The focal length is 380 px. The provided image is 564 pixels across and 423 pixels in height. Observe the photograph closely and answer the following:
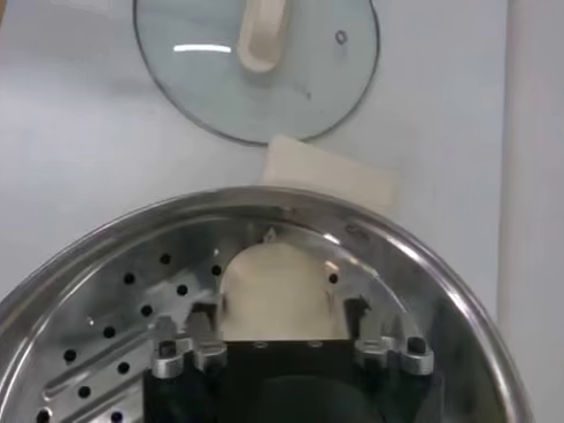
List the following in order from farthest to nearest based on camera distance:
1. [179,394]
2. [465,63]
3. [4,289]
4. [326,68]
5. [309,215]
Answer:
1. [465,63]
2. [326,68]
3. [4,289]
4. [309,215]
5. [179,394]

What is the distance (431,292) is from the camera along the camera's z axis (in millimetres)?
224

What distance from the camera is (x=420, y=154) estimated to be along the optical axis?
469 mm

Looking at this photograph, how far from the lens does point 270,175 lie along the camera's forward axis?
211mm

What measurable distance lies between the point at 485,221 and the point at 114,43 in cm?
47.9

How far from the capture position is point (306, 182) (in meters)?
0.21

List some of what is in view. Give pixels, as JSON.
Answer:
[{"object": "glass lid", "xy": [191, 70]}]

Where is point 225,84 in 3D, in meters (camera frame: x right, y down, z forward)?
(-0.063, -0.140, 0.416)

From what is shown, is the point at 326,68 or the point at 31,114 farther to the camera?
the point at 326,68

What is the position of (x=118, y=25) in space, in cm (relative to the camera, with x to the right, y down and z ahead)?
(-17.7, -20.1, 40.1)

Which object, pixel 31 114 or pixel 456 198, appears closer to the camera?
pixel 31 114

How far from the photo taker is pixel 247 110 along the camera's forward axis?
41.8 cm

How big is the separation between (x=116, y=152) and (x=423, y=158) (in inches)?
13.87

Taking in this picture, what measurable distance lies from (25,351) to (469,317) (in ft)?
0.80

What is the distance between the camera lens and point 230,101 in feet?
1.36

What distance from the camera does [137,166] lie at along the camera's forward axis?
0.39 meters

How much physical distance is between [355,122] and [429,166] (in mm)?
106

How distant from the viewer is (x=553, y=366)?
18.19 inches
